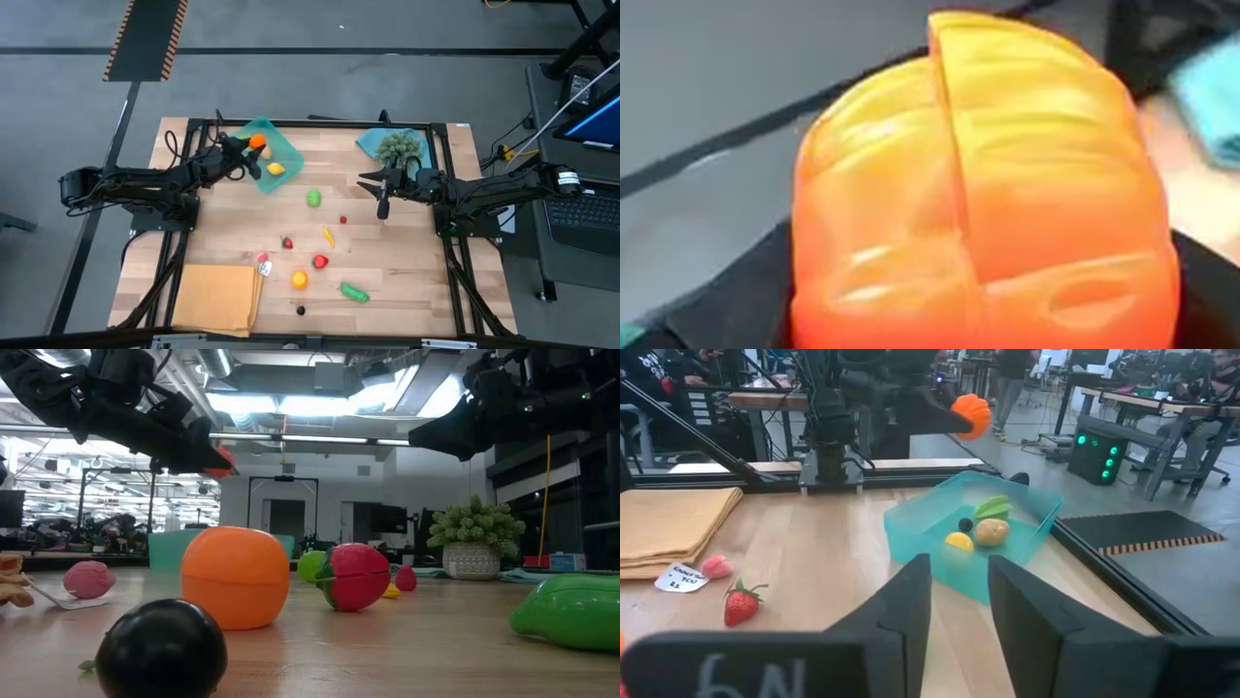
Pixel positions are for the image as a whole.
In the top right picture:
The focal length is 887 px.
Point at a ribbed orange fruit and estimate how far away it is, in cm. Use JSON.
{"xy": [984, 325], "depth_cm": 7.5}
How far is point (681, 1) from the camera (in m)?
2.767
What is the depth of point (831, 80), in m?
2.315
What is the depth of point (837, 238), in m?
0.083
